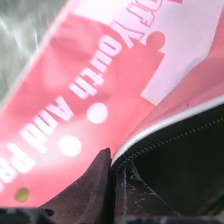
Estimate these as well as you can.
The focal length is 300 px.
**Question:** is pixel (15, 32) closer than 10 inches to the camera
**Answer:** yep

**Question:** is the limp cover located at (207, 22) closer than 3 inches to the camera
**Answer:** nope

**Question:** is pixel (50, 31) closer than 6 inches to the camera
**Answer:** nope

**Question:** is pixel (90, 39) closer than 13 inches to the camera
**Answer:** yep

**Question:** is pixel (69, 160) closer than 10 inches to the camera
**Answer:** yep

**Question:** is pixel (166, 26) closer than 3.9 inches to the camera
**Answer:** nope

